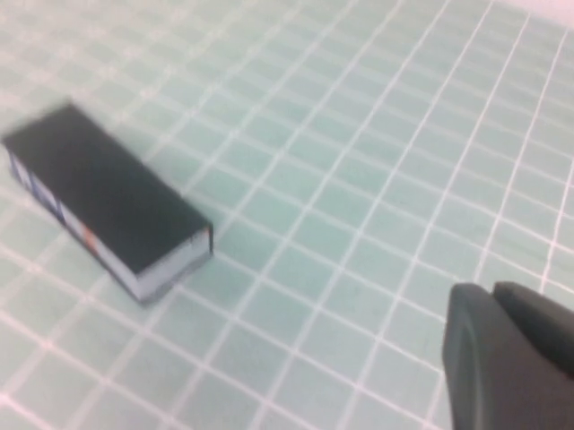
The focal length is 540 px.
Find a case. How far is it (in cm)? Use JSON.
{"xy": [103, 200], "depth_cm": 39.5}
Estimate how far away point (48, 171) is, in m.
0.406
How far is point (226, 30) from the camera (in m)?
0.621
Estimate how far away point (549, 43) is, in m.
0.678
